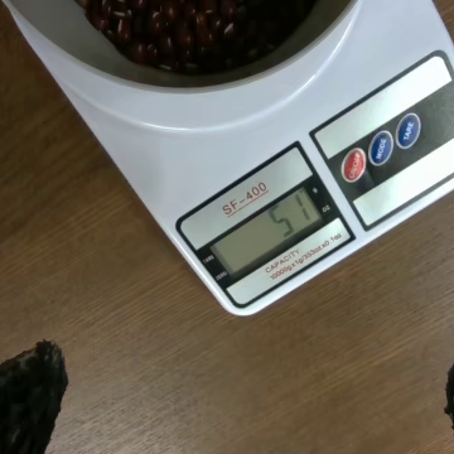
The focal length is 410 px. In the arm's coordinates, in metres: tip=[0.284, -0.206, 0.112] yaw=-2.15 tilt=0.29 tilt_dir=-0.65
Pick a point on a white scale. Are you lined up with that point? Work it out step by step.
White scale: at (281, 162)
Where the gripper would land: (257, 261)
Gap right in the picture ≈ 0.011 m
Gap up in the picture ≈ 0.048 m
Picture right, in the arm's axes = (cos(yaw), sin(yaw)) = (cos(-2.15), sin(-2.15)) = (-0.547, -0.837)
Picture up, in the arm's axes = (-sin(yaw), cos(yaw)) = (0.837, -0.547)
Move = gap right * picture right + gap up * picture up = 0.011 * (-0.547, -0.837) + 0.048 * (0.837, -0.547) = (0.034, -0.035) m
Goal = tip + move = (0.284, -0.206) + (0.034, -0.035) = (0.318, -0.241) m
Length of the move = sqrt(0.034^2 + (-0.035)^2) = 0.049 m
Lined up (within 0.02 m)? 0.049 >= 0.02, so no
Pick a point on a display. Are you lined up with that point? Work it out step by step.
Display: at (290, 216)
Where the gripper would land: (257, 261)
Gap right in the picture ≈ 0.015 m
Gap up in the picture ≈ 0.022 m
Picture right, in the arm's axes = (cos(yaw), sin(yaw)) = (cos(-2.15), sin(-2.15)) = (-0.547, -0.837)
Picture up, in the arm's axes = (-sin(yaw), cos(yaw)) = (0.837, -0.547)
Move = gap right * picture right + gap up * picture up = 0.015 * (-0.547, -0.837) + 0.022 * (0.837, -0.547) = (0.010, -0.025) m
Goal = tip + move = (0.284, -0.206) + (0.010, -0.025) = (0.294, -0.231) m
Length of the move = sqrt(0.010^2 + (-0.025)^2) = 0.027 m
Lined up (within 0.02 m)? 0.027 >= 0.02, so no
